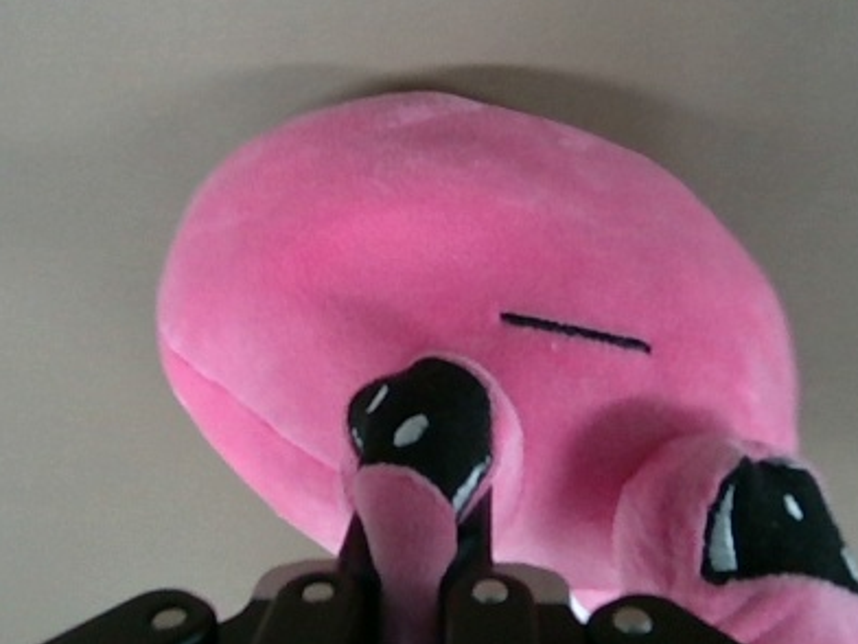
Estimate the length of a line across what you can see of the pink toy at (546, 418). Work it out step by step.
Actual span ≈ 13.1 cm
Endpoints: (276, 508), (787, 339)
Span in pixels = √((787 − 276)² + (508 − 339)²) = 538 px
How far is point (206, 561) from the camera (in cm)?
38.4
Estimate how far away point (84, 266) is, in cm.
31.5
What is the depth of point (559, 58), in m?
0.284
